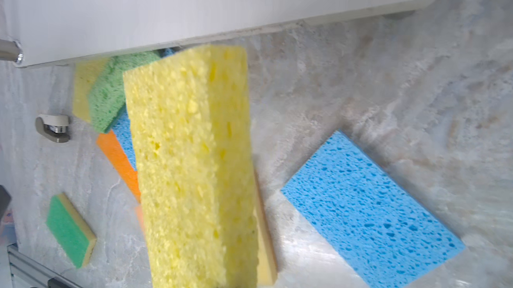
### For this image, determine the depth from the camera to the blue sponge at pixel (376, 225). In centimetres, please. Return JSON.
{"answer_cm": 21.5}

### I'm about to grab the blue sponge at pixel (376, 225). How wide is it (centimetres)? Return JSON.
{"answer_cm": 7.3}

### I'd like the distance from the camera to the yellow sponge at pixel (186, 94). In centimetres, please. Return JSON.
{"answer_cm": 8.5}

